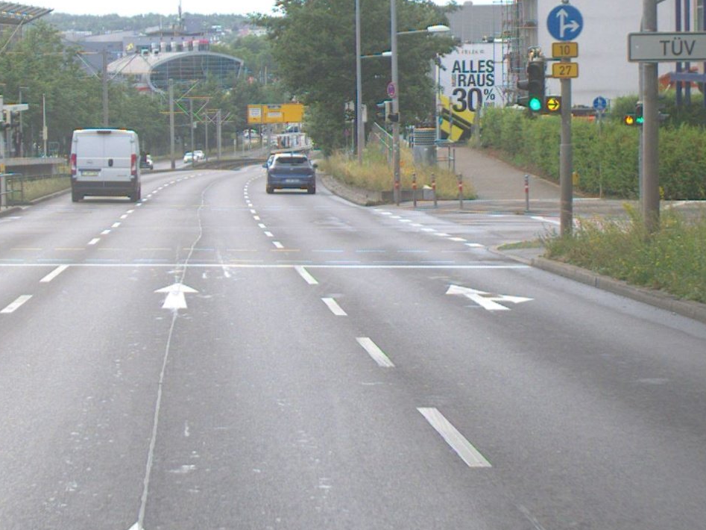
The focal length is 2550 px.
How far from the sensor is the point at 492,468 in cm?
1248

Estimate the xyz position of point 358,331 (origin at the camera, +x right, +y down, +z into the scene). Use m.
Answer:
(0.04, 0.56, 21.53)

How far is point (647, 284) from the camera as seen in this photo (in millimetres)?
27921

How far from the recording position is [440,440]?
13.8 meters

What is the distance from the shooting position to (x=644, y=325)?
2258 centimetres

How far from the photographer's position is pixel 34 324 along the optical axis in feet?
72.0

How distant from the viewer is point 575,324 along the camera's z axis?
74.1 feet

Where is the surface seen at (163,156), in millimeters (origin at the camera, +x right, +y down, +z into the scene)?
(-5743, -3265, 77302)

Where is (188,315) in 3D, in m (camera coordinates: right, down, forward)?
(-1.50, 0.45, 23.29)

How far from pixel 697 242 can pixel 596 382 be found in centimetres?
1191

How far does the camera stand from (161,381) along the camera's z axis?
1682 centimetres

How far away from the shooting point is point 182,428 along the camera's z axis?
46.3 feet

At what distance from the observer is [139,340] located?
20.4 metres
